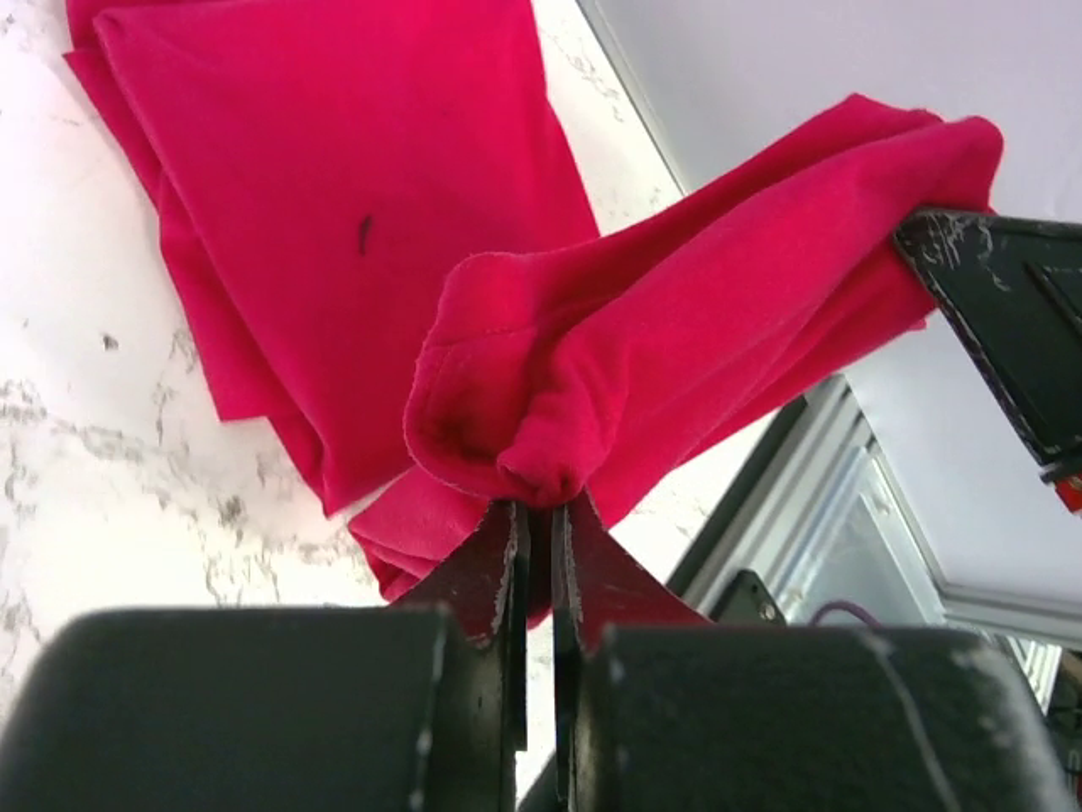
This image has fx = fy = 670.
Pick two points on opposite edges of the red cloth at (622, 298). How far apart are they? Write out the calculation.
Actual size ≈ 27.6 cm
Opposite edges: (181, 298), (928, 298)
Size in pixels = 928 - 181 = 747 px
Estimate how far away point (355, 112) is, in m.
0.295
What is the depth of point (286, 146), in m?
0.272
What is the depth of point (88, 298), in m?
0.258
